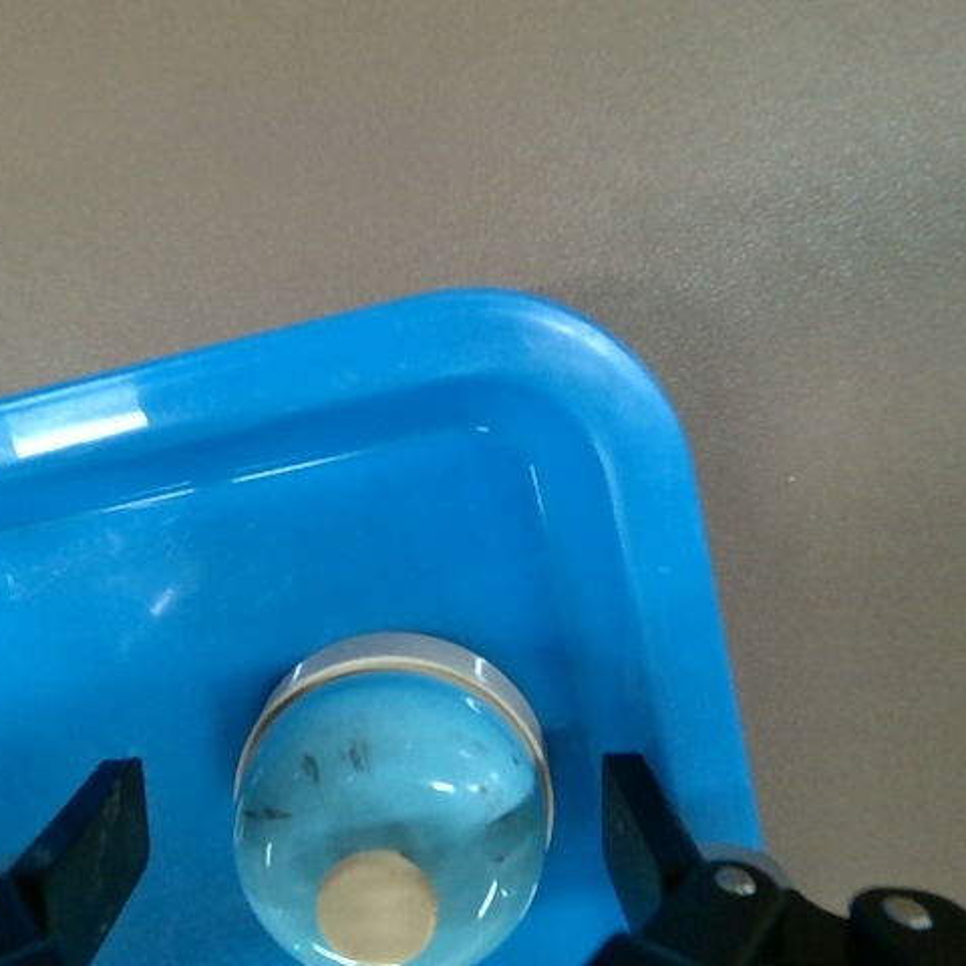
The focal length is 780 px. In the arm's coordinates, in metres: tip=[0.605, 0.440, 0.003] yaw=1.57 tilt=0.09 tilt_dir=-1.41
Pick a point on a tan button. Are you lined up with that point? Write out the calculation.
Tan button: pixel (377, 908)
Spot straight below the gripper: (374, 769)
Offset right in the image: about 0.006 m
Offset up in the image: about -0.004 m
Image right, in the arm's axes = (cos(yaw), sin(yaw)) = (cos(1.57), sin(1.57)) = (0.001, 1.000)
Image up, in the arm's axes = (-sin(yaw), cos(yaw)) = (-1.000, 0.001)
Move = offset right * image right + offset up * image up = 0.006 * (0.001, 1.000) + (-0.004) * (-1.000, 0.001) = (0.004, 0.006) m
Goal = tip + move = (0.605, 0.440) + (0.004, 0.006) = (0.609, 0.446) m
Length of the move = sqrt(0.004^2 + 0.006^2) = 0.007 m
Lined up (within 0.02 m)? 0.007 < 0.02, so yes
